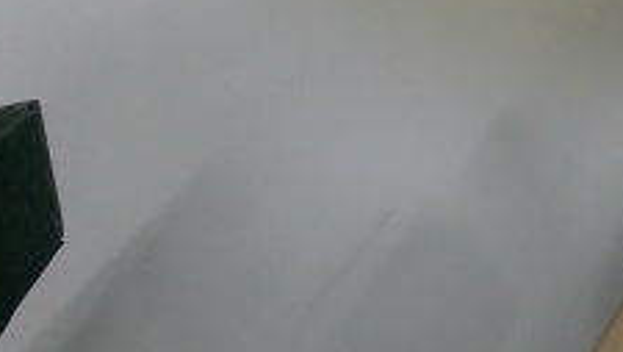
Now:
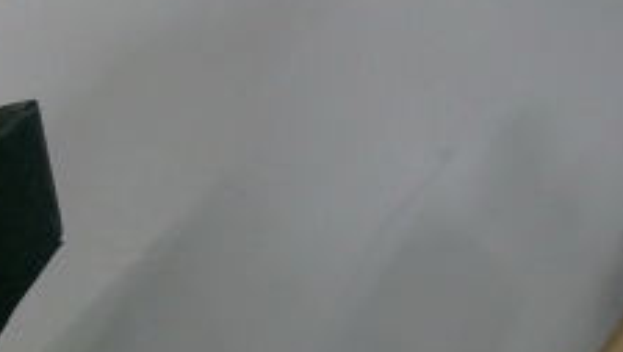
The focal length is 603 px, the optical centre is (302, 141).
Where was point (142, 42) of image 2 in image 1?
[60, 95]
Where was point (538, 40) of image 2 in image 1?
[482, 85]
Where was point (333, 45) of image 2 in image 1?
[266, 95]
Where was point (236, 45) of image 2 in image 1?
[162, 96]
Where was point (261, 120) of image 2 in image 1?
[188, 180]
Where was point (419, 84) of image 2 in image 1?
[357, 136]
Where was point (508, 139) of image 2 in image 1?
[450, 196]
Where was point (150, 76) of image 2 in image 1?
[68, 133]
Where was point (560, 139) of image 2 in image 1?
[505, 194]
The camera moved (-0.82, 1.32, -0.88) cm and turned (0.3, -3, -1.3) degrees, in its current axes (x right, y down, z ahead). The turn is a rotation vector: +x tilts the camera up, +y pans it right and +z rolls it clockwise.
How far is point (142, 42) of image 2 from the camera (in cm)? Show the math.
In image 1: (60, 95)
Lens distortion: small
Without the rotation = (60, 95) rotated by (-0.3, 3, 1.3) degrees = (97, 94)
Shift in y = 94 - 42 = 52 px
Pixels from centre = 94 - 141 = -47 px
Depth = (focal length * move down - pixels from centre * move ahead) / shift = (603 * 1.32 - (-47) * (-0.88)) / 52 = (795.96 - 41.36) / 52 = 754.6 / 52 = 14.5 cm
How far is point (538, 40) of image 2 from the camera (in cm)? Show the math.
In image 1: (482, 85)
Lens distortion: small
Without the rotation = (482, 85) rotated by (-0.3, 3, 1.3) degrees = (518, 92)
Shift in y = 92 - 40 = 52 px
Pixels from centre = 92 - 141 = -49 px
Depth = (focal length * move down - pixels from centre * move ahead) / shift = (603 * 1.32 - (-49) * (-0.88)) / 52 = (795.96 - 43.12) / 52 = 752.84 / 52 = 14.5 cm
